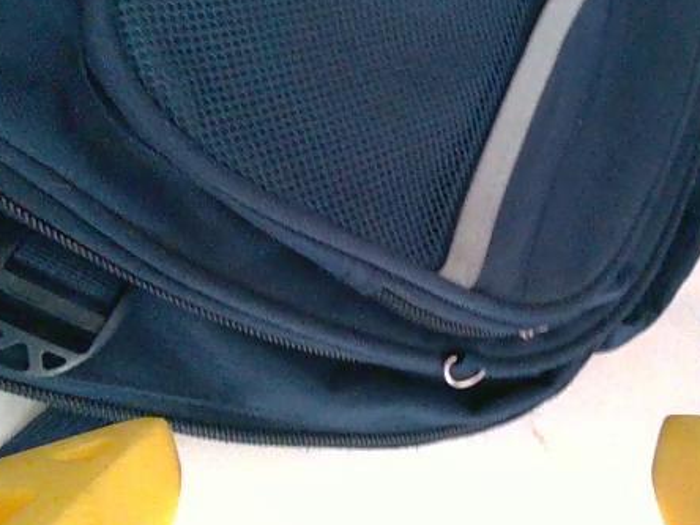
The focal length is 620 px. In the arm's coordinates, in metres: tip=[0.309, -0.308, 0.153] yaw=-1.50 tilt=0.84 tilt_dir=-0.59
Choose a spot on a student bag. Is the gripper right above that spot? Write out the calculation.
Student bag: pixel (372, 78)
Spot straight below the gripper: (308, 420)
Error right in the image ≈ 0.011 m
Error up in the image ≈ 0.072 m
Image right, in the arm's axes = (cos(yaw), sin(yaw)) = (cos(-1.50), sin(-1.50)) = (0.071, -0.997)
Image up, in the arm's axes = (-sin(yaw), cos(yaw)) = (0.997, 0.071)
Move = error right × image right + error up × image up = 0.011 × (0.071, -0.997) + 0.072 × (0.997, 0.071) = (0.073, -0.006) m
Goal = tip + move = (0.309, -0.308) + (0.073, -0.006) = (0.382, -0.314) m
Distance to move = √(0.073² + (-0.006)²) = 0.073 m
Lined up (within 0.02 m)? 0.073 ≥ 0.02, so no
